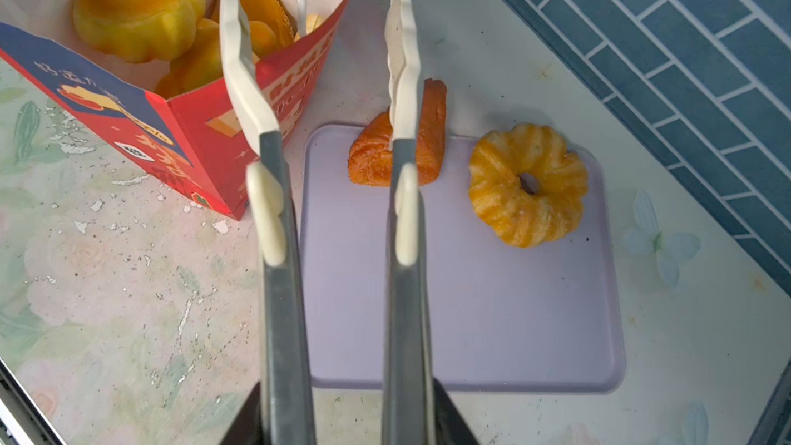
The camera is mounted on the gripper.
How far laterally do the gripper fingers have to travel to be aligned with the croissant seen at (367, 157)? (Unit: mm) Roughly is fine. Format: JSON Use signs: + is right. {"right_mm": 34}
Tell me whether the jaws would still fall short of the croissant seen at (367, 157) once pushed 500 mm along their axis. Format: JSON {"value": false}
